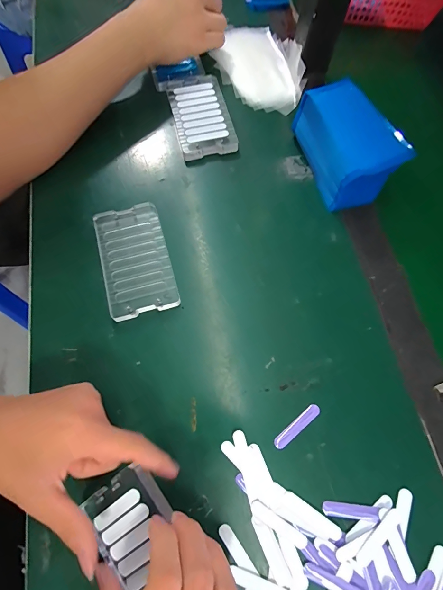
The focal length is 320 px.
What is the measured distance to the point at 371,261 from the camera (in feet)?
1.128

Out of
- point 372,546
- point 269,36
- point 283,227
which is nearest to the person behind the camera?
point 372,546

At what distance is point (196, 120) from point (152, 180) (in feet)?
0.321

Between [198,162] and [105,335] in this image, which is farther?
[198,162]

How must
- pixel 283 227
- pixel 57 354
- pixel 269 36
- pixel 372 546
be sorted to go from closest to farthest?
pixel 372 546 → pixel 57 354 → pixel 283 227 → pixel 269 36

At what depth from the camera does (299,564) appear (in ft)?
0.831

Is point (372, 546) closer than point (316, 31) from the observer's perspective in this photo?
Yes

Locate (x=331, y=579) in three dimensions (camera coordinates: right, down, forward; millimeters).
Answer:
(85, 221, 249)

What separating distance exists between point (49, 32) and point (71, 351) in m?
0.569

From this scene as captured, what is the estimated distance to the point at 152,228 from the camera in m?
0.350

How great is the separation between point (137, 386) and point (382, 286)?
266 millimetres

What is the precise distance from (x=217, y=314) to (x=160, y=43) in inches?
12.88

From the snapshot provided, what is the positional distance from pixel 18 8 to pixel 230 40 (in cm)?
73.4

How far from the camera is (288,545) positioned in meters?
0.257

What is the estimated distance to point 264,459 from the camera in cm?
27.9

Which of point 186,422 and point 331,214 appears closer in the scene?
point 186,422

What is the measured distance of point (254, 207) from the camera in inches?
14.53

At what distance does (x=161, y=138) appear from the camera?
1.310ft

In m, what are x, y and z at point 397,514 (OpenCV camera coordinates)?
(0.144, 0.180, 0.263)

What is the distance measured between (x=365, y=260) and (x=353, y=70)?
0.371 meters

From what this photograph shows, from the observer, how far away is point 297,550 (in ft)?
0.841

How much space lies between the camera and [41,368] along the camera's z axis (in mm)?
303

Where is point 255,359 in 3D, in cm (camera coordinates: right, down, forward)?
(3.2, 6.2, 30.8)
